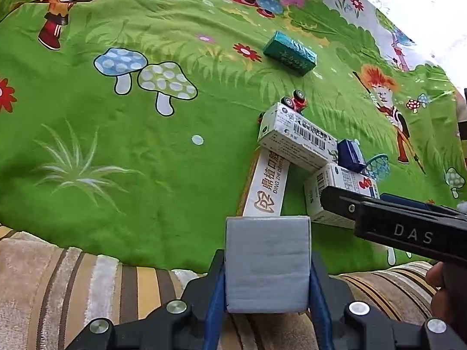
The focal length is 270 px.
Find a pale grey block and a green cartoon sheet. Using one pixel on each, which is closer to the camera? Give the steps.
Pale grey block: at (266, 252), depth ≈ 10.4 cm
Green cartoon sheet: at (98, 91), depth ≈ 17.0 cm
Depths: 10.4 < 17.0
Closer to the camera: pale grey block
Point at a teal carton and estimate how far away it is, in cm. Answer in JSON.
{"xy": [281, 48], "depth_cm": 32.0}
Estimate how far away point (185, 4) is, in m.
0.298
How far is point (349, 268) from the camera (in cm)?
23.9
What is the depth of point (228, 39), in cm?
30.9
